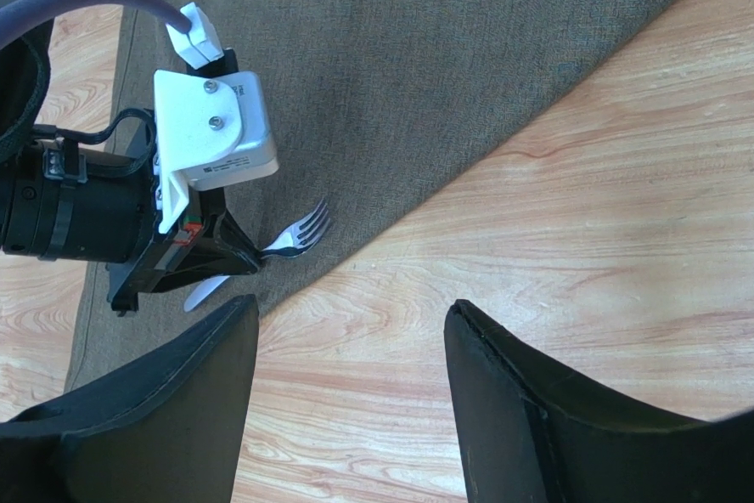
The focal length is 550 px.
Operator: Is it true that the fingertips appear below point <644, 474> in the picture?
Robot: no
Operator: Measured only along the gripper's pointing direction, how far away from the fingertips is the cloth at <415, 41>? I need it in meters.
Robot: 0.217
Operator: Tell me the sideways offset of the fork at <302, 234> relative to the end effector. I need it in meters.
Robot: 0.032 to the left
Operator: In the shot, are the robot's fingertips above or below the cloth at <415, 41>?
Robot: below
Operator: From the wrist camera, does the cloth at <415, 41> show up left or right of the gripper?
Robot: right
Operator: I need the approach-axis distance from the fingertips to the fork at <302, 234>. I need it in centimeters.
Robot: 15.5
